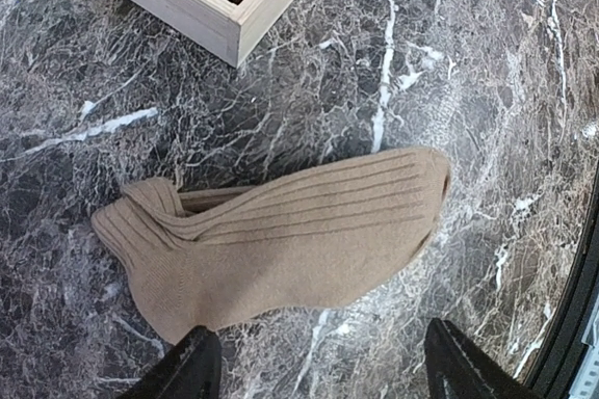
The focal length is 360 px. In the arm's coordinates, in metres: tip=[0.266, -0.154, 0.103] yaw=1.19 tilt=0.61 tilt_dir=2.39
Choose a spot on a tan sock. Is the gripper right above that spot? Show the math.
Tan sock: pixel (311, 238)
Where the gripper would land: (285, 288)
Offset right in the picture ~ 0.012 m
Offset up in the picture ~ 0.025 m
Picture right, in the arm's axes = (cos(yaw), sin(yaw)) = (cos(1.19), sin(1.19)) = (0.372, 0.928)
Picture up, in the arm's axes = (-sin(yaw), cos(yaw)) = (-0.928, 0.372)
Move = offset right * picture right + offset up * picture up = 0.012 * (0.372, 0.928) + 0.025 * (-0.928, 0.372) = (-0.019, 0.020) m
Target = tip + move = (0.266, -0.154) + (-0.019, 0.020) = (0.247, -0.134) m
Distance to move = sqrt((-0.019)**2 + 0.020**2) = 0.028 m
Lined up (within 0.02 m)? 0.028 >= 0.02, so no
